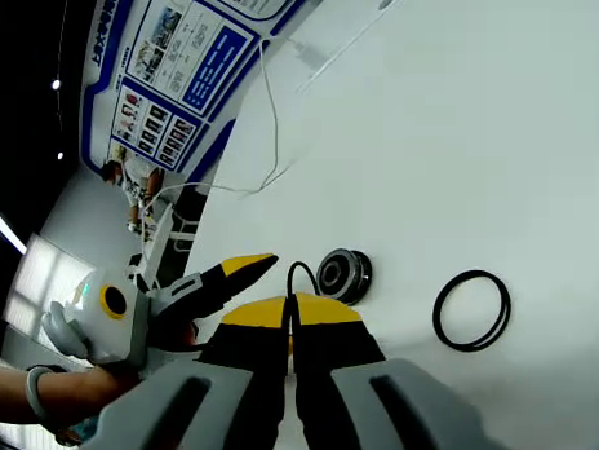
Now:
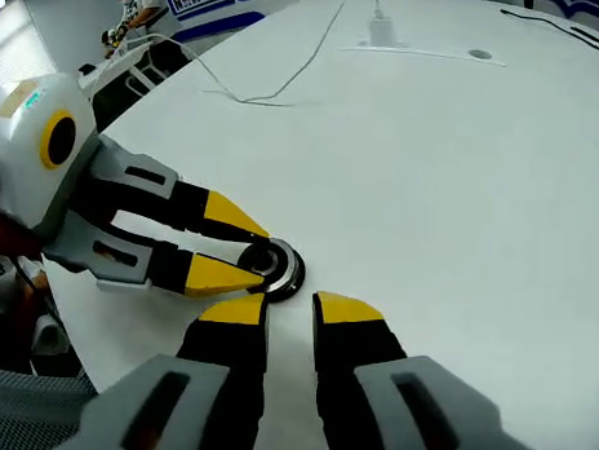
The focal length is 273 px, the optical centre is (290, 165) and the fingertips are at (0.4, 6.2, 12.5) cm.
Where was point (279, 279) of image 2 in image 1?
[346, 282]
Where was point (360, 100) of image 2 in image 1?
[331, 116]
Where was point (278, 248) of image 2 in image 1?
[337, 257]
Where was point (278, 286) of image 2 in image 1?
[345, 289]
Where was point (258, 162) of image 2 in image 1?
[294, 218]
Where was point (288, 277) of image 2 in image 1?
[352, 276]
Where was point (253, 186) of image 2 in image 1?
[301, 236]
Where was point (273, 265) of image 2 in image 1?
[337, 273]
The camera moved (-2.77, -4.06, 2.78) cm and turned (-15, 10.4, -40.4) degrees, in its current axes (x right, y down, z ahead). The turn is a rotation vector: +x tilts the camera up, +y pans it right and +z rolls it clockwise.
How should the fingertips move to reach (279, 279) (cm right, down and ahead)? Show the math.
Match in image 1: (346, 282)
Lens distortion: small
With the camera's turn undone = (346, 282) rotated by (15, -10.4, 40.4) degrees = (238, 201)
Disparity in y = 201 - 279 = -78 px
Pixels from centre = 201 - 165 = 36 px
Depth = (focal length * move down - pixels from centre * move ahead) / disparity = (273 * (-4.06) - 36 * 2.78) / (-78) = (-1108.38 - 100.08) / (-78) = -1208.46 / (-78) = 15.5 cm
Right of the camera ~ -0.6 cm
Down from the camera ~ 6.9 cm
Offset = (right, down, depth) - fingertips = (-0.6, 6.9, 15.5) - (0.4, 6.2, 12.5) = (-1.0, 0.7, 3.0) cm
Is that point where the fingertips would close? no
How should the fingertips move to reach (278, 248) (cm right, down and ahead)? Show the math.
Match in image 1: (337, 257)
Lens distortion: small
With the camera's turn undone = (337, 257) rotated by (15, -10.4, 40.4) degrees = (246, 179)
Disparity in y = 179 - 248 = -69 px
Pixels from centre = 179 - 165 = 14 px
Depth = (focal length * move down - pixels from centre * move ahead) / disparity = (273 * (-4.06) - 14 * 2.78) / (-69) = (-1108.38 - 38.92) / (-69) = -1147.3 / (-69) = 16.6 cm
Right of the camera ~ -0.8 cm
Down from the camera ~ 5.3 cm
Offset = (right, down, depth) - fingertips = (-0.8, 5.3, 16.6) - (0.4, 6.2, 12.5) = (-1.2, -0.9, 4.1) cm
Is that point where the fingertips would close? no
